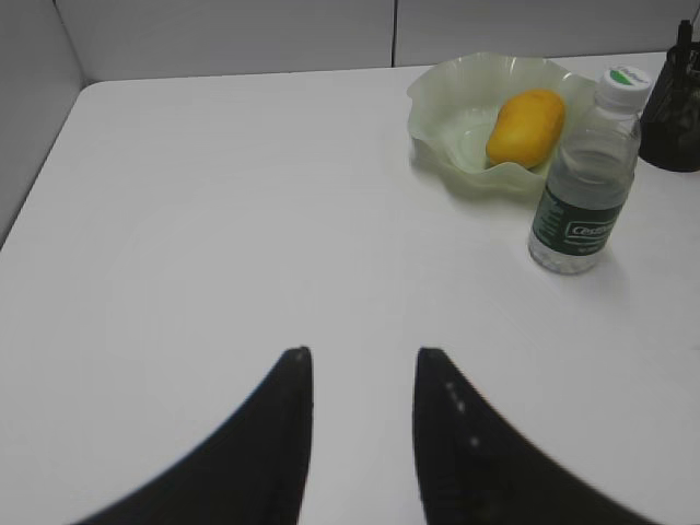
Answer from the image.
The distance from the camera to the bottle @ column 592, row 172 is 38.9 cm.
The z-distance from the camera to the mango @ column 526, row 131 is 52.5 cm.
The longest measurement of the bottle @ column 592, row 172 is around 17.1 cm.
